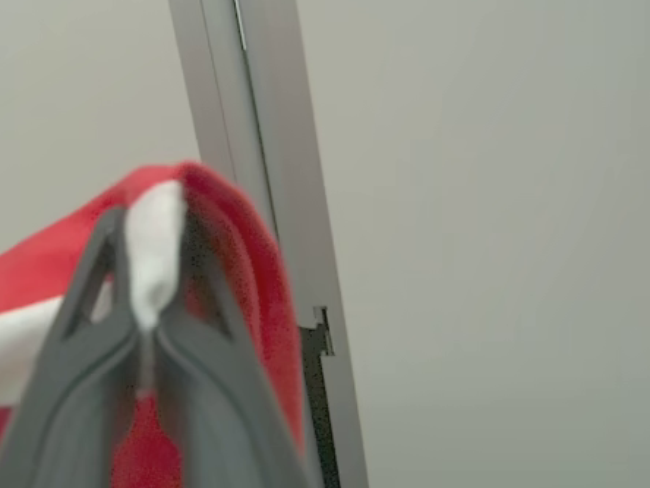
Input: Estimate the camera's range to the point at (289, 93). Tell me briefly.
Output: Roughly 41.7 cm from the viewpoint.
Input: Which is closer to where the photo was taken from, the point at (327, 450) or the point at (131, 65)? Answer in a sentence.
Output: The point at (131, 65) is in front.
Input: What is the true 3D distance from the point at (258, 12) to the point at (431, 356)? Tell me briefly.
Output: About 23.7 cm apart.
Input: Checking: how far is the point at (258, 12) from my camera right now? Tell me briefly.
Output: Around 40.1 cm.
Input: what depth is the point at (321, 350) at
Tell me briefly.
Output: About 48.1 cm.
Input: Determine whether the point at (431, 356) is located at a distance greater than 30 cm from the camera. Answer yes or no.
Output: yes
